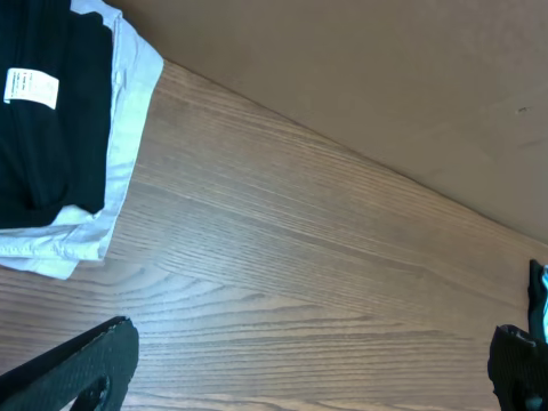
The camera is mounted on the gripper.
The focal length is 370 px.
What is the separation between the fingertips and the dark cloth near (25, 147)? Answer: My estimate: 28 centimeters.
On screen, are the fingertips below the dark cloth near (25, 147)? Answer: Yes.
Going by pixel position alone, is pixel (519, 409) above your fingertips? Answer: No.
